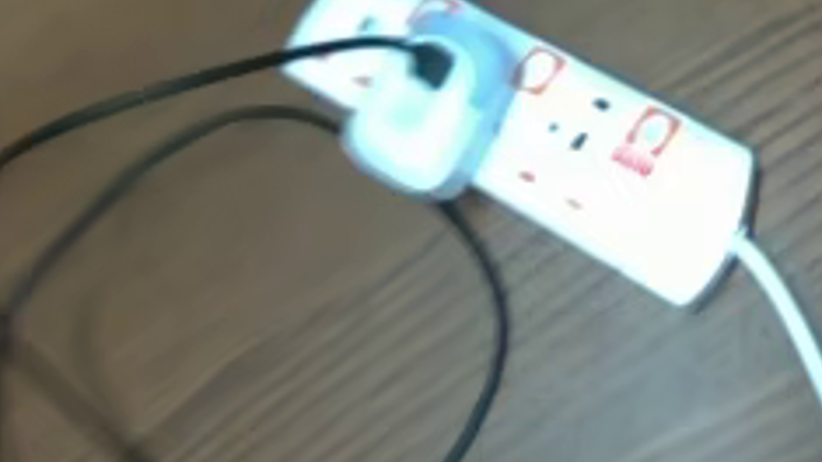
the white plug at pixel <421, 131> depth: 0.439 m.
the white plug at pixel <421, 131> aperture needed: 0.052 m.
point-to-point distance the socket strip at pixel <606, 162>–the white plug at pixel <421, 131>: 0.074 m.
